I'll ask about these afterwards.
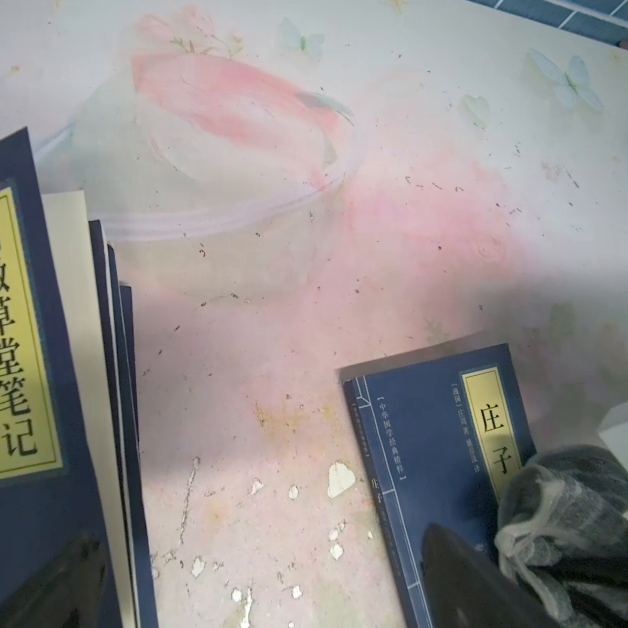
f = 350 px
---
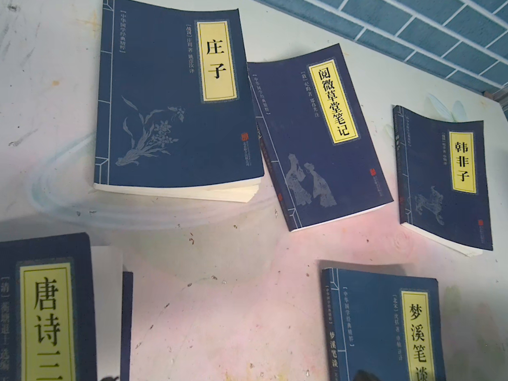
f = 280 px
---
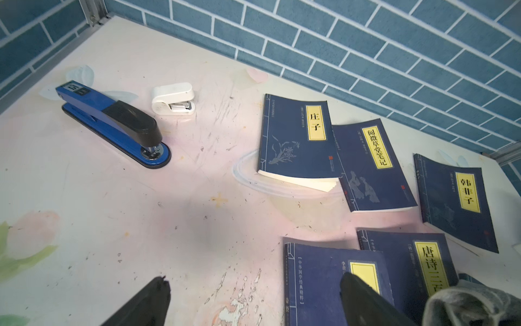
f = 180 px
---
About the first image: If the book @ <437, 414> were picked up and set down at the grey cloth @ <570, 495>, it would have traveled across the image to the right.
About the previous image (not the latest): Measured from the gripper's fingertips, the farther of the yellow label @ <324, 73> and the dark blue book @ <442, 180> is the dark blue book.
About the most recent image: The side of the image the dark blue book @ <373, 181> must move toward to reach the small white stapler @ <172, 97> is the left.
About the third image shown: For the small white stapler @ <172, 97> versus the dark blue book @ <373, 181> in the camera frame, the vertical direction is up.
